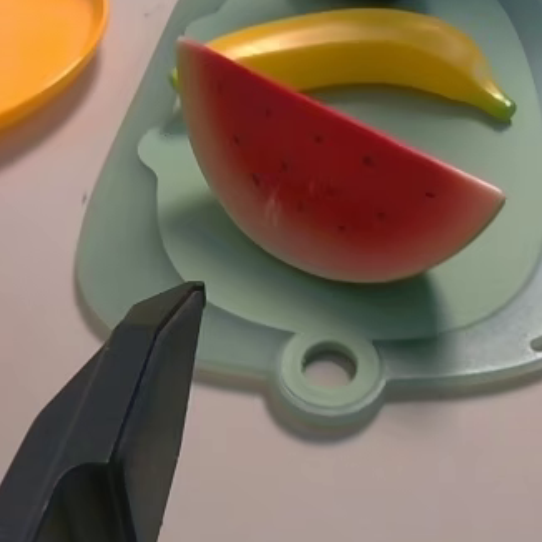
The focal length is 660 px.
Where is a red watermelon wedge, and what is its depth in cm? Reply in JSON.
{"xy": [344, 203], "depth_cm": 23.3}
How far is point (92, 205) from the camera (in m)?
0.291
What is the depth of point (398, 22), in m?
0.331
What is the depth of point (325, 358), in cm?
24.5
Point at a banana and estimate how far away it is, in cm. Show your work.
Position in the image: (349, 45)
Opposite edges: (234, 33), (490, 71)
Size in the image = √((490 - 234)² + (71 - 33)²) = 259 px
Real size ≈ 12.9 cm
Distance = focal length · real size / size in the image = 660 · 12.9 / 259 = 32.9 cm
